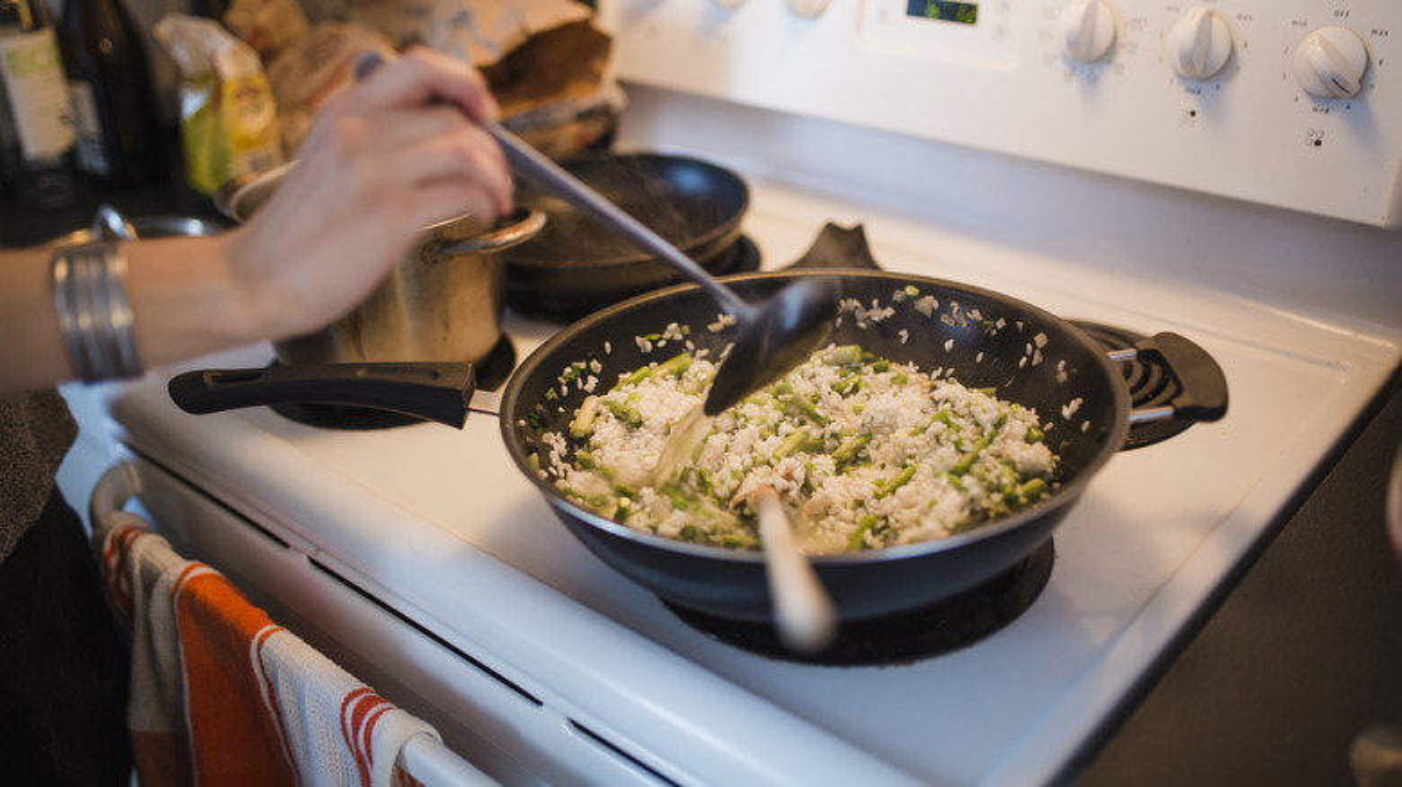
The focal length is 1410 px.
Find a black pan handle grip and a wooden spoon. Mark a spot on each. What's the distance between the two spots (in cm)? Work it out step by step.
Black pan handle grip: pixel (337, 389), depth ≈ 78.2 cm
Wooden spoon: pixel (793, 583), depth ≈ 58.8 cm
Difference in the image plane ≈ 25.3 cm
Depth difference = 78.2 - 58.8 = 19.4 cm
Distance = √(difference in the image plane² + depth difference²) = √(25.3² + 19.4²) = 31.9 cm
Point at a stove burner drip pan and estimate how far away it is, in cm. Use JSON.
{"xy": [905, 626], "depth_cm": 70.6}
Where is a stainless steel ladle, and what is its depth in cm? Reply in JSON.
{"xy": [755, 326], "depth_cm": 73.8}
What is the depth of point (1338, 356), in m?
0.925
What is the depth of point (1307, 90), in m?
0.862
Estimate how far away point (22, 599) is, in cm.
88.7
